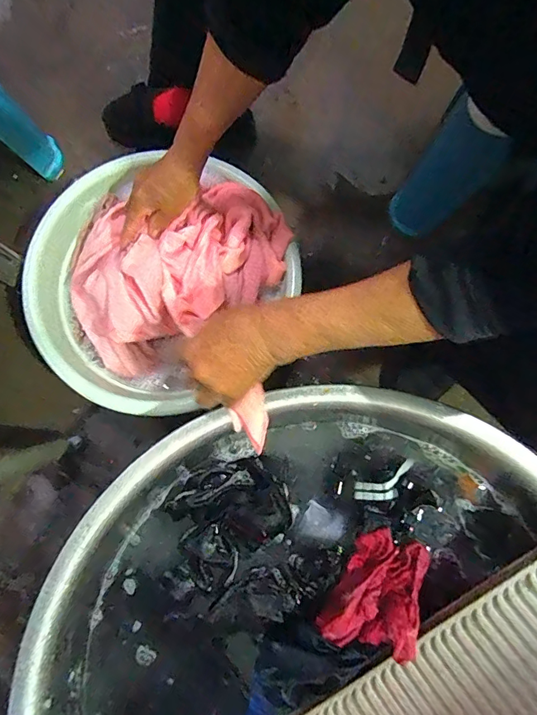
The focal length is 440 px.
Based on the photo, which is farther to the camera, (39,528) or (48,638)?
(39,528)

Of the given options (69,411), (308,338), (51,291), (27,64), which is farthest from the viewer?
(27,64)

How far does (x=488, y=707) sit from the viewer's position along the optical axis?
447mm

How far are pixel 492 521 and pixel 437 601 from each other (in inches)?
4.58

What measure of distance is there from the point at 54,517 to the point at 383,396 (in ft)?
1.704

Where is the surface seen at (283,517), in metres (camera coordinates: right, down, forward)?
(0.018, 0.195, 0.528)

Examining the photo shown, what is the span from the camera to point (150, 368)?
61.6cm

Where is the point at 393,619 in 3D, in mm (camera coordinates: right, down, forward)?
(136, 285, 473)

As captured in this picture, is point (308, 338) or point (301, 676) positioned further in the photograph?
point (301, 676)

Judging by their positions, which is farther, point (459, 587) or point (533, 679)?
point (459, 587)

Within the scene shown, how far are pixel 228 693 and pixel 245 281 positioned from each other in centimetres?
49.5

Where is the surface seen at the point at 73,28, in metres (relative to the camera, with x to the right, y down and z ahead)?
(-0.383, -0.647, 0.854)

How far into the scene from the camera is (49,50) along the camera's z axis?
0.837 meters

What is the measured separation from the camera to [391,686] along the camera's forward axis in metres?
0.471

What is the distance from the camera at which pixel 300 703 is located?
0.488m

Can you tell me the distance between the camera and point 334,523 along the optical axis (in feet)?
1.774

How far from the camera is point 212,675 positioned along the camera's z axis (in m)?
0.503

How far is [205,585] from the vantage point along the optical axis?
20.65 inches

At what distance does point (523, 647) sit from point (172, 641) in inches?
15.01

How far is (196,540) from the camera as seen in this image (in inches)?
21.07

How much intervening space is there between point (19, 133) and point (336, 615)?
31.44 inches

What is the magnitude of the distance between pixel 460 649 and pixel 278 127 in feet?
2.624

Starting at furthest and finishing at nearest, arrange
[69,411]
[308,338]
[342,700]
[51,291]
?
[69,411], [51,291], [342,700], [308,338]
